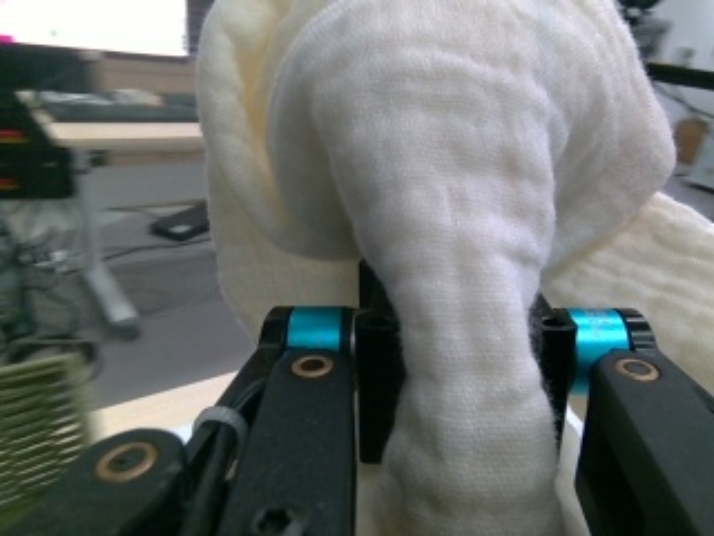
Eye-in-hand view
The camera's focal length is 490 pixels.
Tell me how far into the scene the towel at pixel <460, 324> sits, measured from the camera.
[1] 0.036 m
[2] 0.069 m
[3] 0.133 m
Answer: 2
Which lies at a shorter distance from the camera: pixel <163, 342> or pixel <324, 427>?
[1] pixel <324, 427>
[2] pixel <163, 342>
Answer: 1
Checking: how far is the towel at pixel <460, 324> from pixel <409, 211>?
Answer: 0.019 m
